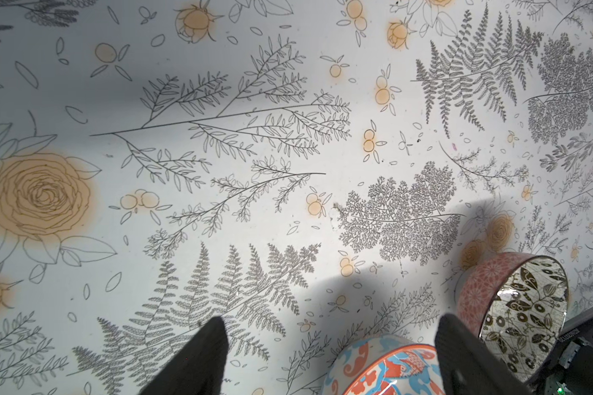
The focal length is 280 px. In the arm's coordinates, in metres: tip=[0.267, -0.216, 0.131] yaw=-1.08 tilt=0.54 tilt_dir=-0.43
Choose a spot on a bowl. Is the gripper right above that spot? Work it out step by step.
Bowl: at (382, 383)
Spot straight below the gripper: (258, 220)
Gap right in the picture ≈ 0.102 m
Gap up in the picture ≈ -0.155 m
Picture right, in the arm's axes = (cos(yaw), sin(yaw)) = (cos(-1.08), sin(-1.08)) = (0.471, -0.882)
Picture up, in the arm's axes = (-sin(yaw), cos(yaw)) = (0.882, 0.471)
Move = gap right × picture right + gap up × picture up = 0.102 × (0.471, -0.882) + (-0.155) × (0.882, 0.471) = (-0.089, -0.163) m
Target = tip + move = (0.267, -0.216) + (-0.089, -0.163) = (0.178, -0.379) m
Distance to move = √((-0.089)² + (-0.163)²) = 0.186 m
Lined up (within 0.02 m)? 0.186 ≥ 0.02, so no
